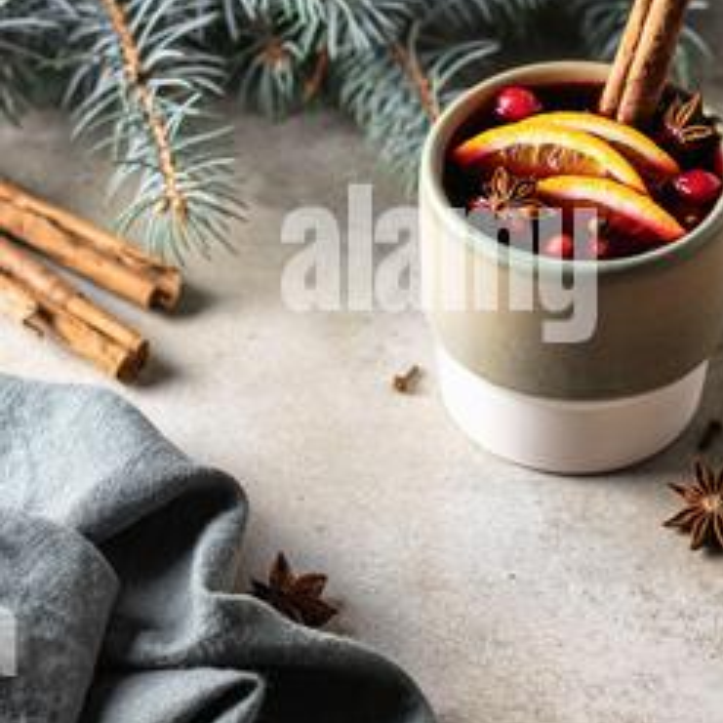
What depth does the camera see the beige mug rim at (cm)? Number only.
81.4

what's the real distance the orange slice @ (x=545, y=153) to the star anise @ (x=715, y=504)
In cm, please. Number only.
10.7

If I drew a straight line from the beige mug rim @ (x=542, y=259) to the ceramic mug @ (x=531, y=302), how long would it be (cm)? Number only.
1.4

